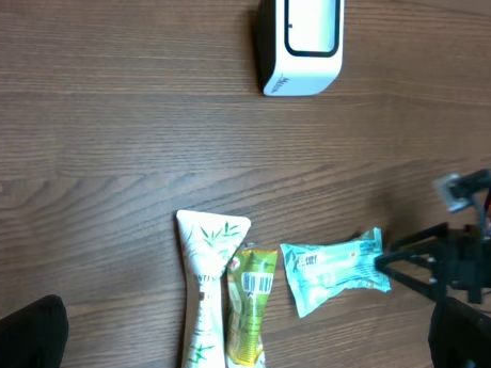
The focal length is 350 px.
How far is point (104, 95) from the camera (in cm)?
37.0
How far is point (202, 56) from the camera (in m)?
0.416
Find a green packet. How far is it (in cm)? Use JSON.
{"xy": [332, 268], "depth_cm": 41.1}
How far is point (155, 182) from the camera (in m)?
0.377
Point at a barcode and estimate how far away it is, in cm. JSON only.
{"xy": [256, 281], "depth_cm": 34.2}
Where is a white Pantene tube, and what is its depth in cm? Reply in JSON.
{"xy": [211, 233], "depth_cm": 36.5}
